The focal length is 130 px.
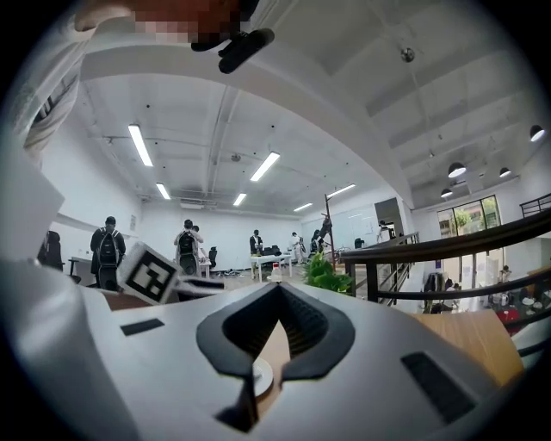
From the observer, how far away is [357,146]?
1.392 metres

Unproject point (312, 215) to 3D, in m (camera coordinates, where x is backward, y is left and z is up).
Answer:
(-7.043, -1.915, 0.232)

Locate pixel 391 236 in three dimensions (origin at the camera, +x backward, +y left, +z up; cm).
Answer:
(-296.4, -320.7, -46.4)

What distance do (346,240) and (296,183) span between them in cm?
327.2

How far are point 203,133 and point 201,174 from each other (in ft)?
5.870

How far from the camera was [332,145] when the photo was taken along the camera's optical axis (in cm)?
320.6

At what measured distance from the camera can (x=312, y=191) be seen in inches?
239.34

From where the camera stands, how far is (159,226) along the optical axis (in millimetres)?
4280

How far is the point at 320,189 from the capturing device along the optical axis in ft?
19.042

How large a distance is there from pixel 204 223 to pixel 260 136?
4.372 meters

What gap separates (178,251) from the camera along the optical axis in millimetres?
2174

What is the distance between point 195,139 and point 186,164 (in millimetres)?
1143

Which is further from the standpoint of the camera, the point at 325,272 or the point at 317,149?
the point at 317,149

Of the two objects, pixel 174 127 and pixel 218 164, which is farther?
pixel 218 164

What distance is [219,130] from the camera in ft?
7.683

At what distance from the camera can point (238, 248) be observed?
19.166 feet

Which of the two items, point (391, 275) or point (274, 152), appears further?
point (274, 152)

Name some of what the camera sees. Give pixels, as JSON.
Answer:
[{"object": "plate", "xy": [261, 377]}]
